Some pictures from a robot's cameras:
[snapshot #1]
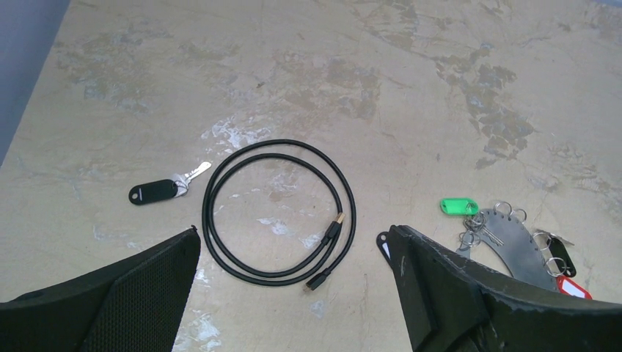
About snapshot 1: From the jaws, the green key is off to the right as seen in the photo.
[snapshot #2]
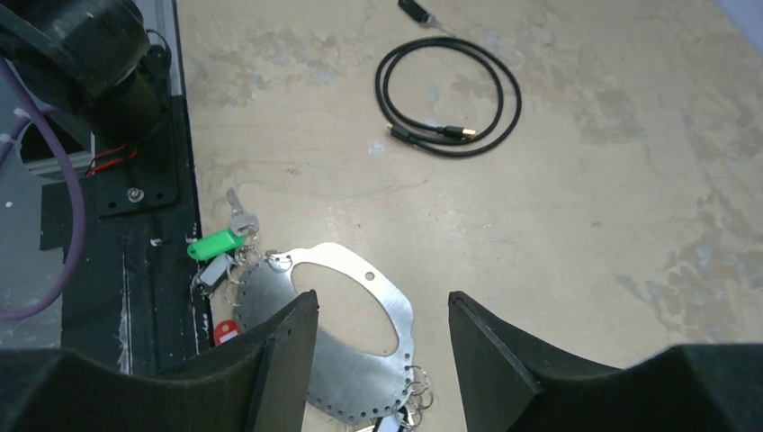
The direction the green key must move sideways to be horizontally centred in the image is right.
